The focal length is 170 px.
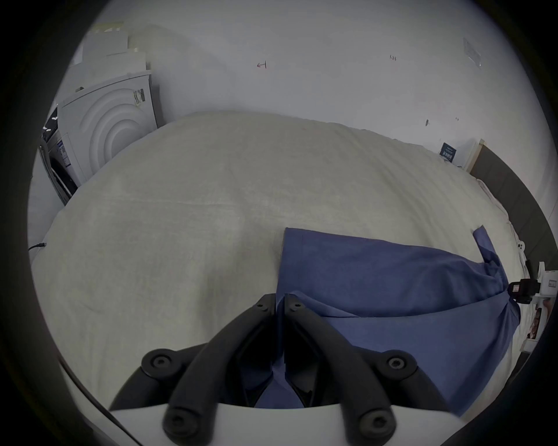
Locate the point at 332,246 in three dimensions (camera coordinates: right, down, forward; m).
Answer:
(0.057, 0.025, 0.171)

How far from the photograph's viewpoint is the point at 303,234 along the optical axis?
0.18 metres

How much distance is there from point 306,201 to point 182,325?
206 mm

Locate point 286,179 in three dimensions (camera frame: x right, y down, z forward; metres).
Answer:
(0.011, -0.072, 0.261)

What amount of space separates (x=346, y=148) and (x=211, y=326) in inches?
18.50

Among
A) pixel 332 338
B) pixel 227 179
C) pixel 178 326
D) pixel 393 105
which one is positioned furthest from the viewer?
pixel 393 105

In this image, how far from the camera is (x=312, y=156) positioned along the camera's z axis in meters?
0.33

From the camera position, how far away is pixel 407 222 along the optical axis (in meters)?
0.22

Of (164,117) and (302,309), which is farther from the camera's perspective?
(164,117)

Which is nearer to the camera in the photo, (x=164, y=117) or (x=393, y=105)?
(x=393, y=105)

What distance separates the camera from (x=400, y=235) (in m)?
0.20

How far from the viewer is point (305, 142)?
39.0 cm

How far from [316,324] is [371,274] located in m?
0.11

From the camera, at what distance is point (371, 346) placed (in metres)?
0.10

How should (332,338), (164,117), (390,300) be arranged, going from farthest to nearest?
(164,117) → (390,300) → (332,338)

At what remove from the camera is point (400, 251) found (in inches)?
6.67

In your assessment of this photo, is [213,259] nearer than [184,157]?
Yes

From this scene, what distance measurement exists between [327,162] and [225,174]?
0.20m

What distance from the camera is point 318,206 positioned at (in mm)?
222

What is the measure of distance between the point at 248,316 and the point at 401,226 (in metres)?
0.25

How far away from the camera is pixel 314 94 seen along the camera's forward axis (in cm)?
64.3

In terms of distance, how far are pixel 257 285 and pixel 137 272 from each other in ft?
0.46

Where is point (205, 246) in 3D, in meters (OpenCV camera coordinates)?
(-0.081, 0.026, 0.167)
